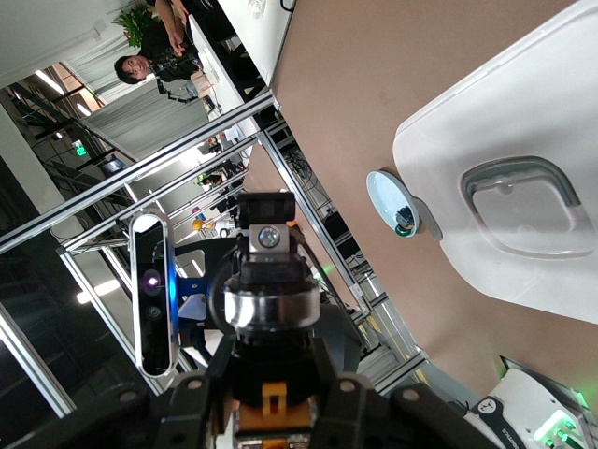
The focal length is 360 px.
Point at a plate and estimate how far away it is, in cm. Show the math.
Position in the image: (389, 195)
Opposite edges: (374, 171), (412, 234)
Apparent size = sqrt((412 - 374)^2 + (234 - 171)^2) = 74 px
Actual size: about 17.3 cm
Distance = focal length * actual size / apparent size = 360 * 17.3 / 74 = 84.2 cm
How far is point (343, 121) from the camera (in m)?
0.897
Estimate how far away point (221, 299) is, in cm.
24.5
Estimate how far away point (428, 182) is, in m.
0.408
